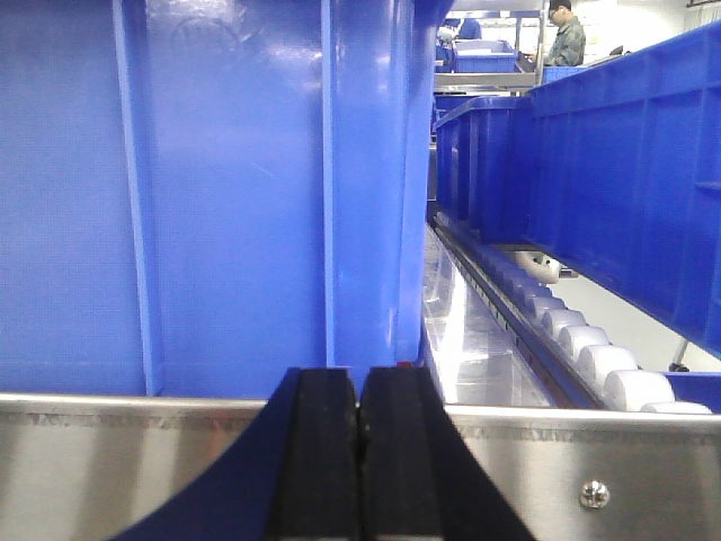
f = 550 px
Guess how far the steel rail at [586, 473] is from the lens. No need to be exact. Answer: 193 millimetres
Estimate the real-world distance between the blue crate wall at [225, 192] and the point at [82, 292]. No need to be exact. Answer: 71 millimetres
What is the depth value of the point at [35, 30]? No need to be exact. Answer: 199 millimetres
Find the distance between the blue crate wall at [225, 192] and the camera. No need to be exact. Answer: 200 millimetres
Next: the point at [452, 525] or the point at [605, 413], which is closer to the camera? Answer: the point at [452, 525]
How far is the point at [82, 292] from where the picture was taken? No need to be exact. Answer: 216 millimetres
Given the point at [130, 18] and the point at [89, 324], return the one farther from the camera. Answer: the point at [89, 324]
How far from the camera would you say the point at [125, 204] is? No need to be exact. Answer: 201 millimetres
